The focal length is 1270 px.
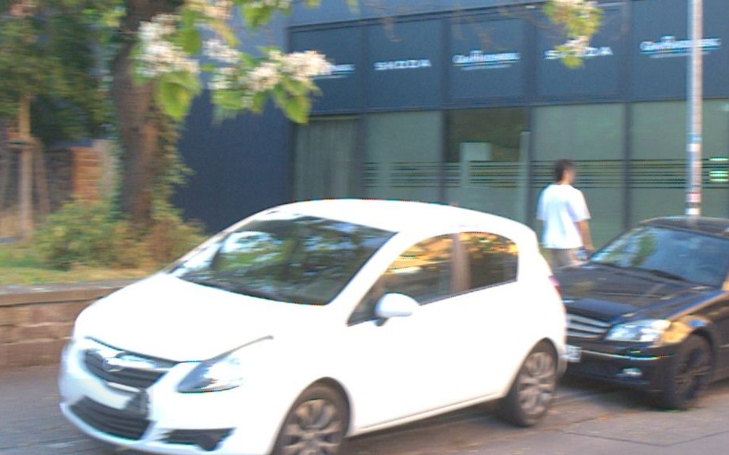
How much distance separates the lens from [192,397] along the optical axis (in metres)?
6.87

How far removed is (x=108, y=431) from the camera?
7.09m

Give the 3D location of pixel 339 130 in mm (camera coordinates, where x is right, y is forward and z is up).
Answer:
(-515, 26724, 1958)

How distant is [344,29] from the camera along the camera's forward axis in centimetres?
2316

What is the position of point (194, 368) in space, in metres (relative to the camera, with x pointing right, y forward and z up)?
(-0.92, 6.94, -0.73)

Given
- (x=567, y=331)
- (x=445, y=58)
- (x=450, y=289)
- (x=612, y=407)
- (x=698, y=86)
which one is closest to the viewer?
(x=450, y=289)

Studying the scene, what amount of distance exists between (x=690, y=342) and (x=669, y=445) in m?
2.05

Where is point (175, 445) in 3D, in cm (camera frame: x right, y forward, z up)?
(-103, 696, -113)

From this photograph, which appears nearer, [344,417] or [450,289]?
[344,417]

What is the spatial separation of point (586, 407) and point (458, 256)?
2255 mm

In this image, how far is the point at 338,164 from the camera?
2884 centimetres

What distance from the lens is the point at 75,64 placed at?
23.9 metres

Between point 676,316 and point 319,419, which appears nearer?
point 319,419

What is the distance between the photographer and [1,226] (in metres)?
21.8

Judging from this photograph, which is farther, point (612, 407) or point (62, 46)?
point (62, 46)

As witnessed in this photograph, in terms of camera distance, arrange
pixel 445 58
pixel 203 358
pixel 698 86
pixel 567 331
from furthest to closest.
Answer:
pixel 445 58
pixel 698 86
pixel 567 331
pixel 203 358

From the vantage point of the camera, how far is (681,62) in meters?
19.2

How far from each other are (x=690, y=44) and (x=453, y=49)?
425cm

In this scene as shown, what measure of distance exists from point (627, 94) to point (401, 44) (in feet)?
14.8

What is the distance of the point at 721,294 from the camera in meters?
10.8

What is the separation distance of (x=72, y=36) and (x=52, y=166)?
350 centimetres

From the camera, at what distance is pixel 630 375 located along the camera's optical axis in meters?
10.2

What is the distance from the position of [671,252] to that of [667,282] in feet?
2.41
